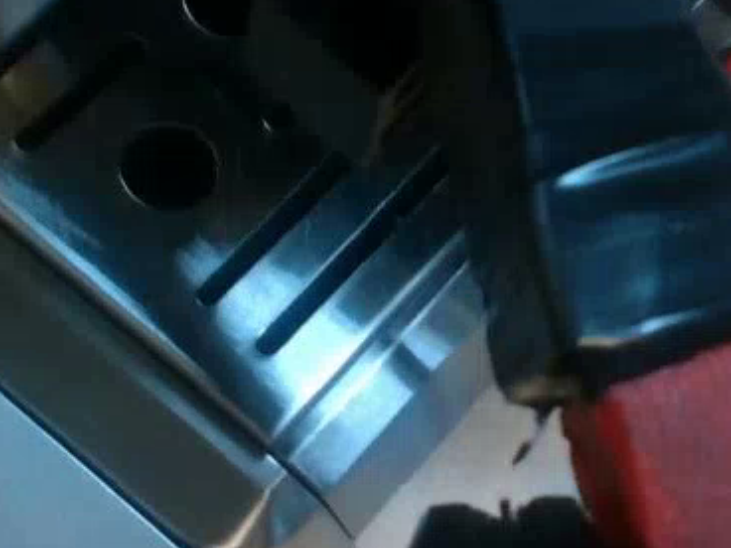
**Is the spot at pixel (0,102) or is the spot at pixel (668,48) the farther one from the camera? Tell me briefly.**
The spot at pixel (0,102) is deeper.

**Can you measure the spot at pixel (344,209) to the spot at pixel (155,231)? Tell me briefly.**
approx 3.7cm

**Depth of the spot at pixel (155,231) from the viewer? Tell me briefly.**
Roughly 24.1cm from the viewpoint.

